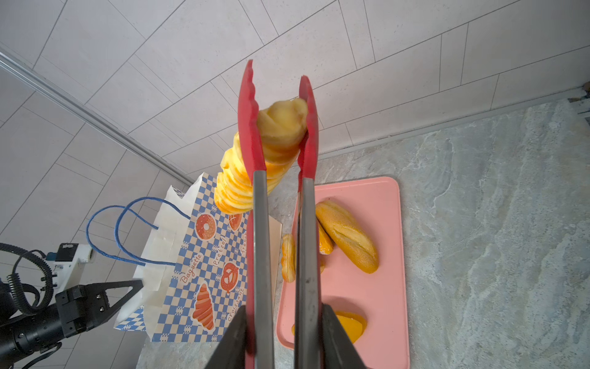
the long brown loaf at <341, 226> - width	6 cm
3D distance between the long brown loaf at <341, 226> and the pink tray at <369, 295>	14 cm
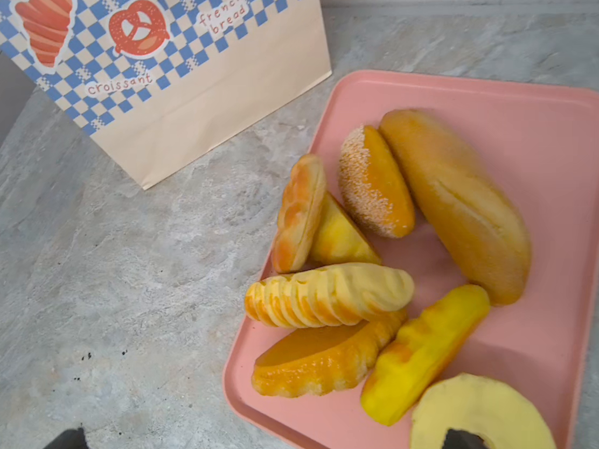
3D distance between the bread at <475, 221> and the pink tray at <544, 133>	14 cm
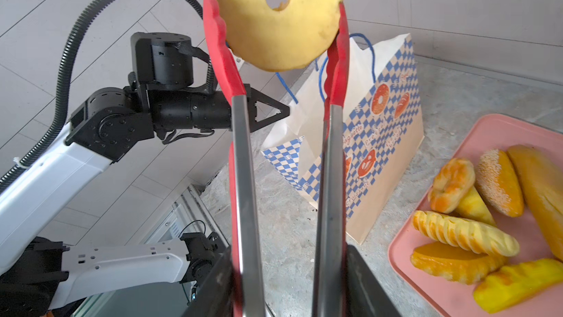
3D distance between the long loaf at <468, 234> and the pink tray at <497, 134>	25 cm
